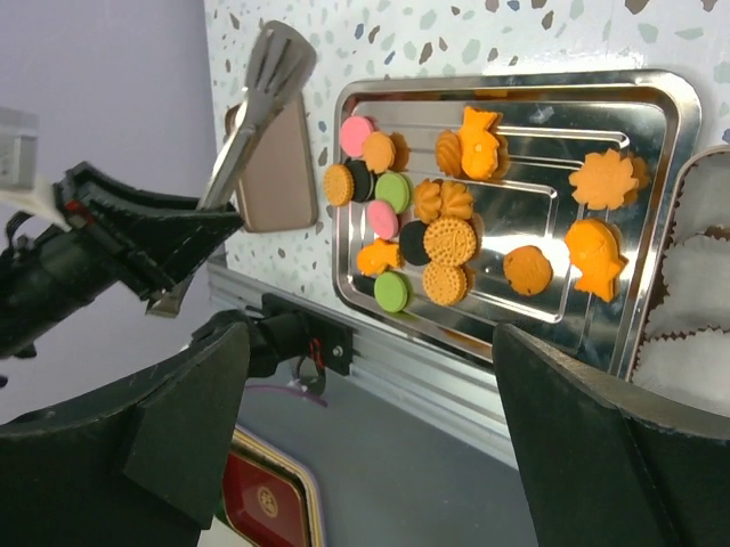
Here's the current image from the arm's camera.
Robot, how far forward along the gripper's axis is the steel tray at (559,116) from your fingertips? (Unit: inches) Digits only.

9.3

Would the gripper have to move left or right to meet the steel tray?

right

